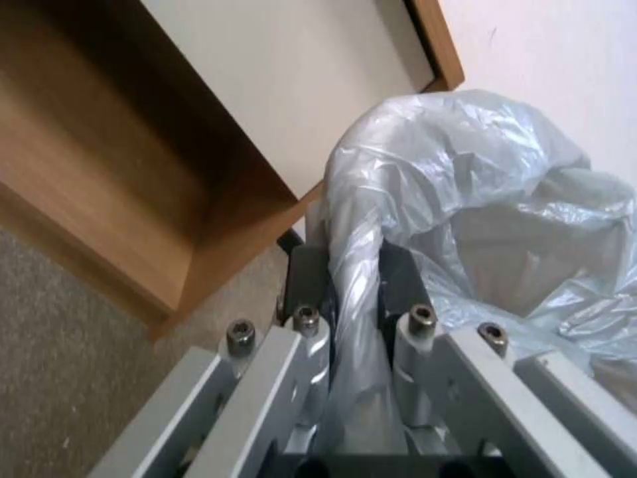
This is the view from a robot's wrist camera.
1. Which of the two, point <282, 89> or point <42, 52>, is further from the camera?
point <42, 52>
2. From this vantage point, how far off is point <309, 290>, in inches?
4.3 inches
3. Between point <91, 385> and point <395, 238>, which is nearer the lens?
point <395, 238>
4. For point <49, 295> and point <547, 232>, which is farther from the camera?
point <49, 295>
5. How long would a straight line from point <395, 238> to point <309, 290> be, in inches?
1.9 inches
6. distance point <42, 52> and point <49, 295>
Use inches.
8.4 inches
